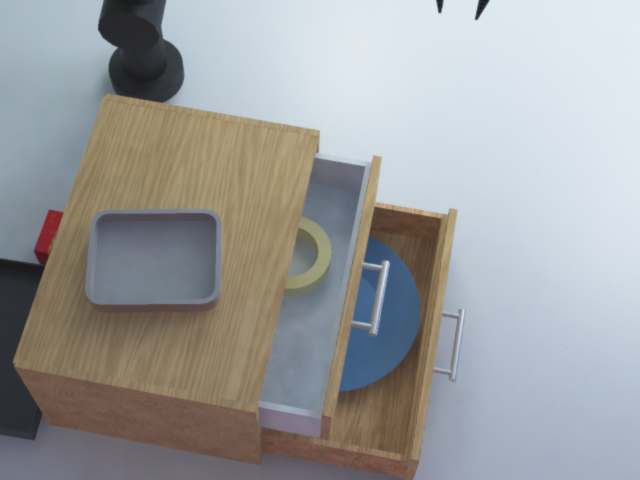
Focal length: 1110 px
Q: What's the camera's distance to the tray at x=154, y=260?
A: 5ft.
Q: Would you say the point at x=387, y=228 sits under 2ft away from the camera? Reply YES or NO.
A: NO.
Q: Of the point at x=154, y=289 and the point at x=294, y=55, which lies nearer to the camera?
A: The point at x=154, y=289.
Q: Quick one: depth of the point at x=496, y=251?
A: 5ft.
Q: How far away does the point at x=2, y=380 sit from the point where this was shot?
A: 5ft.
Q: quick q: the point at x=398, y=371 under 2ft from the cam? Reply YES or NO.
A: NO.
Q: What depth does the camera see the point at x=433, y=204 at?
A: 6ft.
